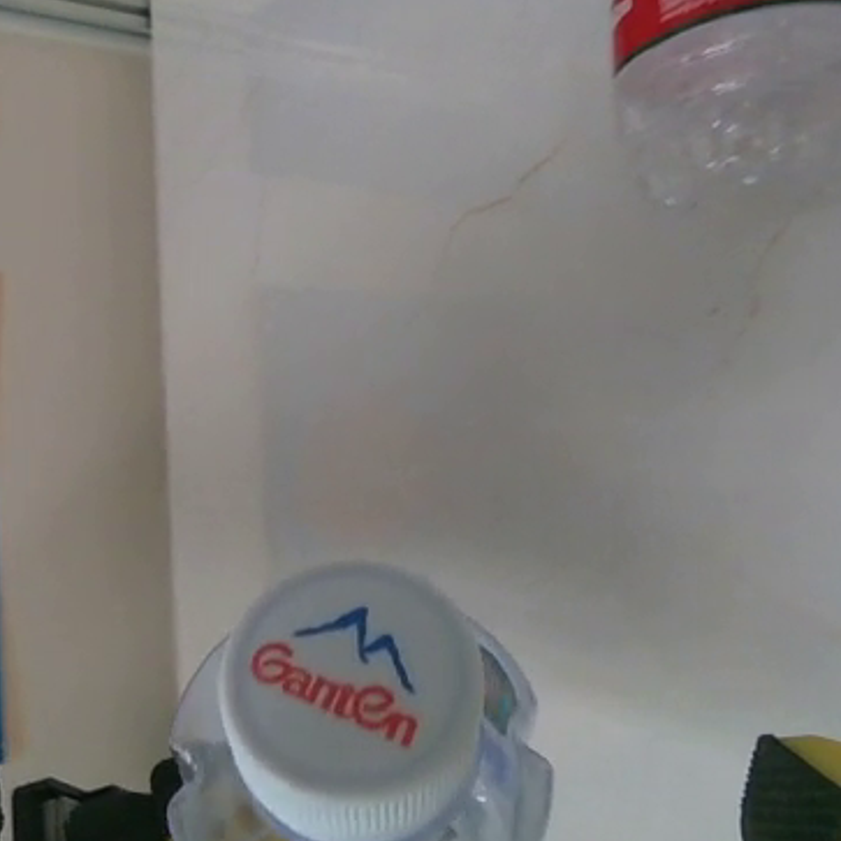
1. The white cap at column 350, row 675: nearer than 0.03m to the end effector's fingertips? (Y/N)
Y
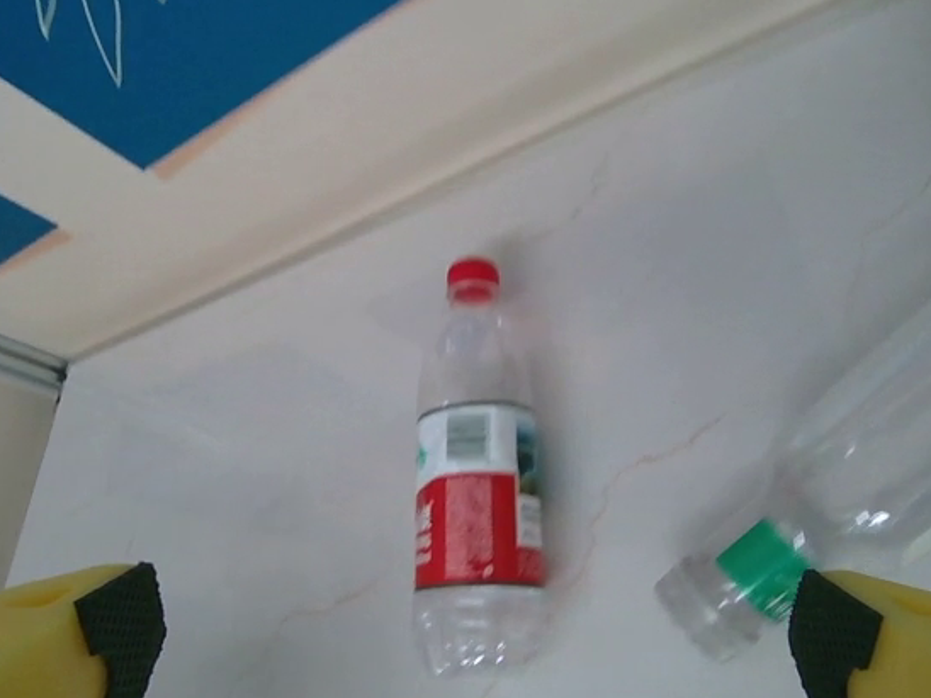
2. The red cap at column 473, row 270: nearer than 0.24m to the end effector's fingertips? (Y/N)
N
